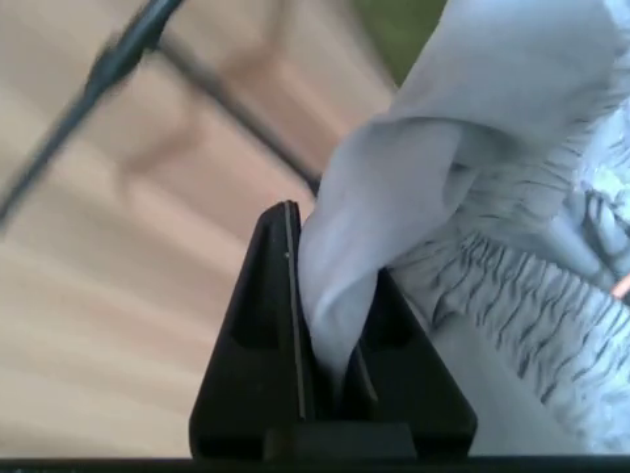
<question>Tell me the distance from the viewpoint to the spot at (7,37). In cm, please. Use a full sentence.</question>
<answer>The spot at (7,37) is at a depth of 45 centimeters.</answer>
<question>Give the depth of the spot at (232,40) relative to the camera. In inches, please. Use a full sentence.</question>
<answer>The z-distance from the camera to the spot at (232,40) is 22 inches.</answer>
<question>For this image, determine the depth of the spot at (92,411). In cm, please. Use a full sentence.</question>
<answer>The spot at (92,411) is at a depth of 105 centimeters.</answer>
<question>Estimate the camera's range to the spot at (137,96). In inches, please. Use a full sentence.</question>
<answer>Measured from the camera, the spot at (137,96) is 21 inches away.</answer>
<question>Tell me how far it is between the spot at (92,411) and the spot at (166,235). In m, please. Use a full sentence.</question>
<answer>The direct distance between the spot at (92,411) and the spot at (166,235) works out to 0.65 meters.</answer>
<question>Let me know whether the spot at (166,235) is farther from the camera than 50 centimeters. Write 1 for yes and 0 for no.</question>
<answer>1</answer>
